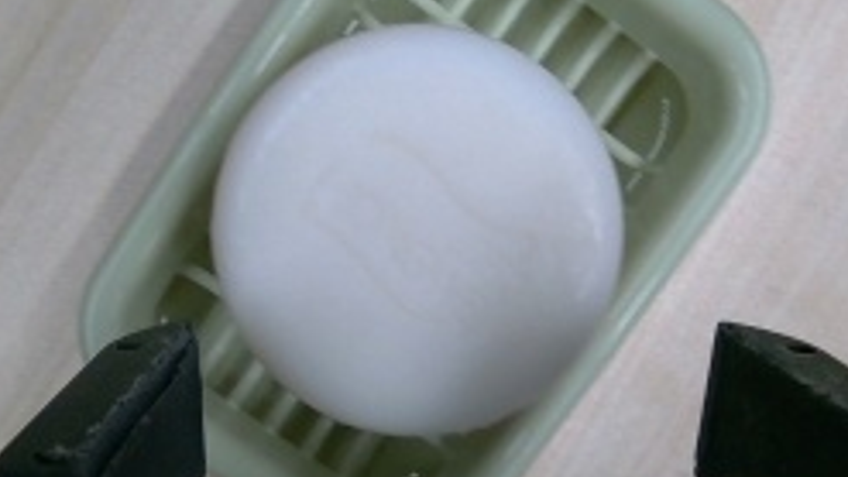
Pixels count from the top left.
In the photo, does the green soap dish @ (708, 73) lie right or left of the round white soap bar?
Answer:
Right.
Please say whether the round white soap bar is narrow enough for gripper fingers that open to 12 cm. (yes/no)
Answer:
Yes.
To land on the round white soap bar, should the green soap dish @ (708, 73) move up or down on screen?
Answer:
Down.
